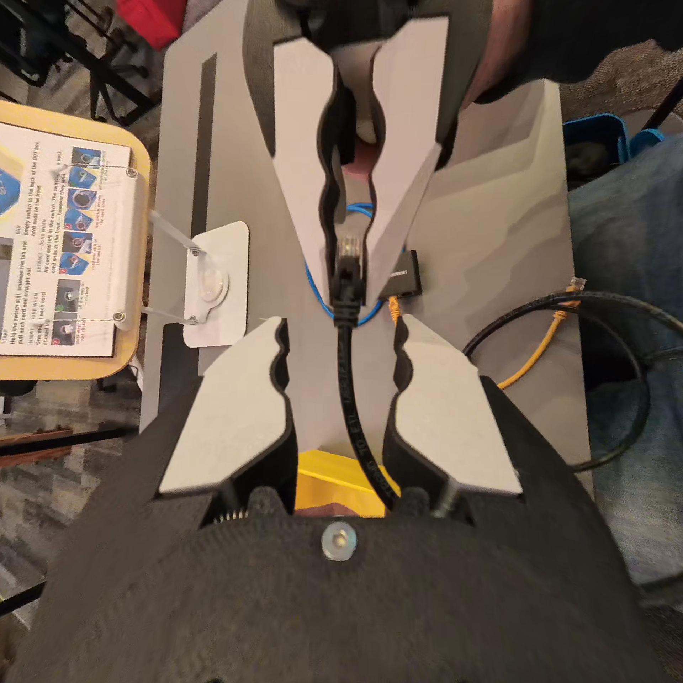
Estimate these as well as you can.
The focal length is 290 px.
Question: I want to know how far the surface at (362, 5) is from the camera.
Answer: Looks like 4.1 in.

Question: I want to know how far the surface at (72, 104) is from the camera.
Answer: Looks like 110.3 in.

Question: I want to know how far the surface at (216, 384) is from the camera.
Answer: Looks like 3.4 in.

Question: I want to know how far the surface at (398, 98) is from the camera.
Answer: Looks like 4.1 in.

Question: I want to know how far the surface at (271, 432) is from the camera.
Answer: Looks like 2.9 in.

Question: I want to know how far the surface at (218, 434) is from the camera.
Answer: Looks like 2.8 in.

